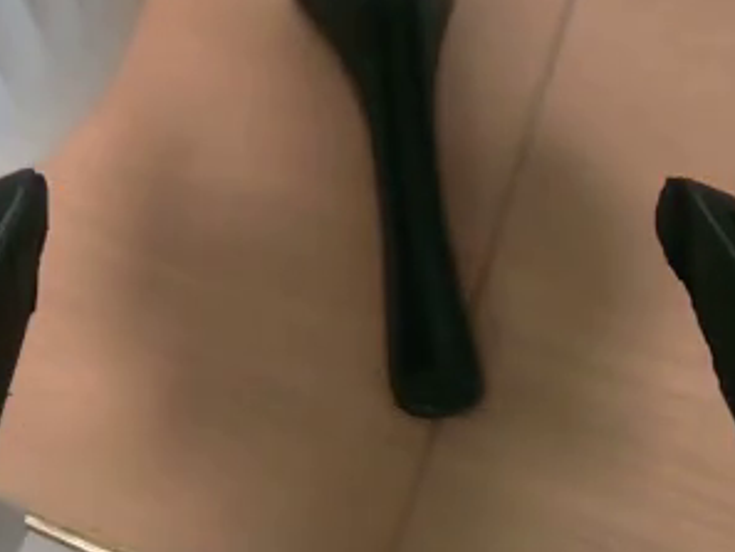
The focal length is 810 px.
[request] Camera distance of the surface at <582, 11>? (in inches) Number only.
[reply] 10.8
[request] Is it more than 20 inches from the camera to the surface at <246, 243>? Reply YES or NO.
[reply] NO
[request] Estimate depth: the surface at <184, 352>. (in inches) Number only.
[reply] 8.4
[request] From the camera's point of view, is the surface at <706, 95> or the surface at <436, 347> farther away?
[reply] surface at <706, 95>
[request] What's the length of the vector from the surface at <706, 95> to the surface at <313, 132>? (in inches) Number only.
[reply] 5.0
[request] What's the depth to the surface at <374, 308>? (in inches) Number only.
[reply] 8.8
